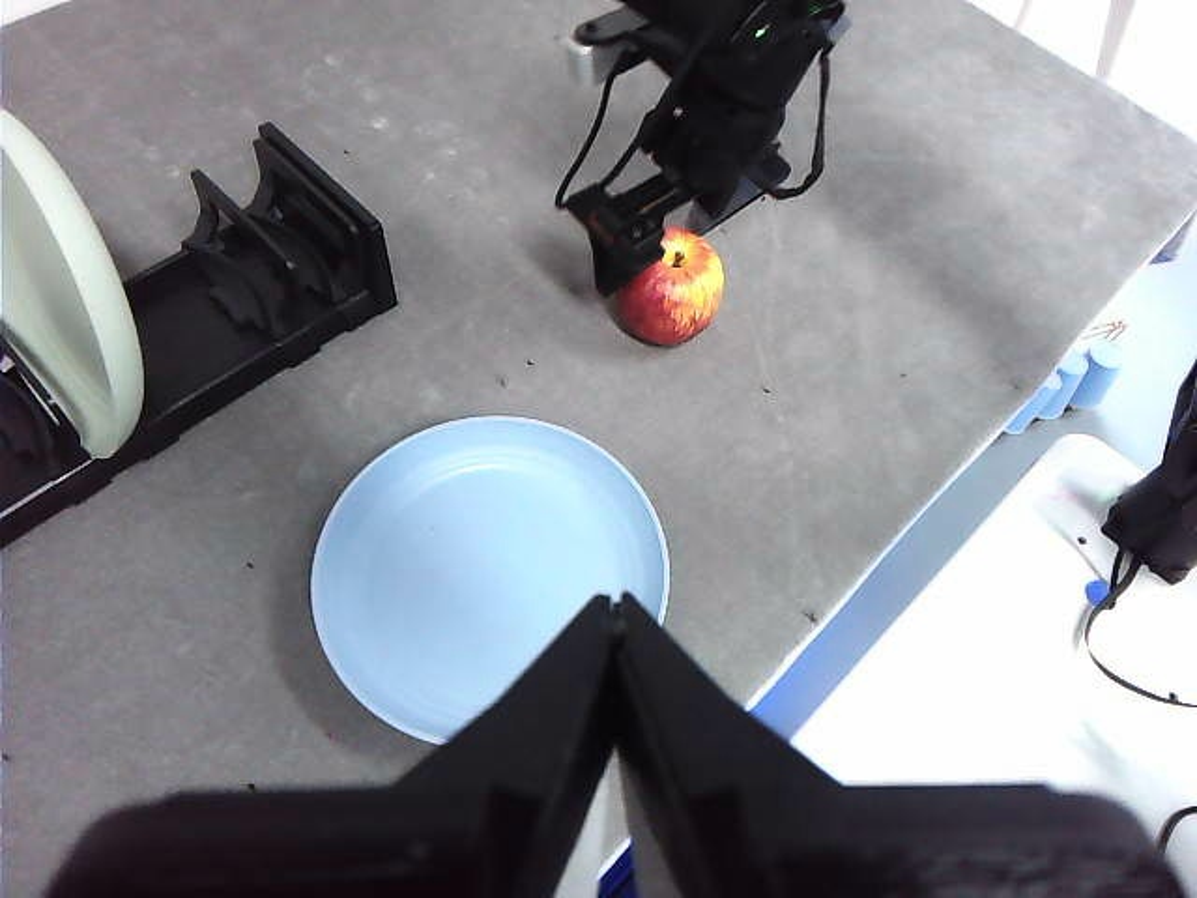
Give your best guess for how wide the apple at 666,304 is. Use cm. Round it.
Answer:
Around 8 centimetres, I'd say.
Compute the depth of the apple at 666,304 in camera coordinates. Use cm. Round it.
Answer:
56 centimetres, roughly.
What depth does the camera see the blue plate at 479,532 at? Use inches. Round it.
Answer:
I'd say 20 inches.
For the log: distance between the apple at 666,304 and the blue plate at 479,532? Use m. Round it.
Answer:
~0.19 metres
